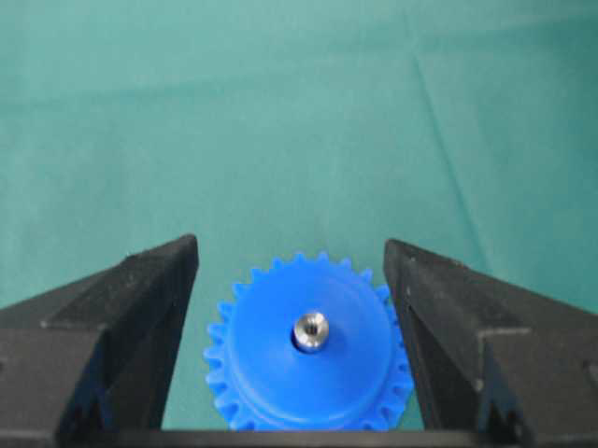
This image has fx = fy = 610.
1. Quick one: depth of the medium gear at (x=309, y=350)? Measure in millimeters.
207 millimeters, roughly.
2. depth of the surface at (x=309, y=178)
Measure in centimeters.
Roughly 29.7 centimeters from the viewpoint.
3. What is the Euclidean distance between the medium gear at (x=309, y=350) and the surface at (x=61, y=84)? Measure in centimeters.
Straight line: 21.9 centimeters.
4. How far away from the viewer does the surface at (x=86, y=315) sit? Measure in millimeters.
About 98 millimeters.
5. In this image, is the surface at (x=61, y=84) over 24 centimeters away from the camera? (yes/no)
yes
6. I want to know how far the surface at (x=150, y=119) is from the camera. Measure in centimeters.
I'd estimate 31.8 centimeters.
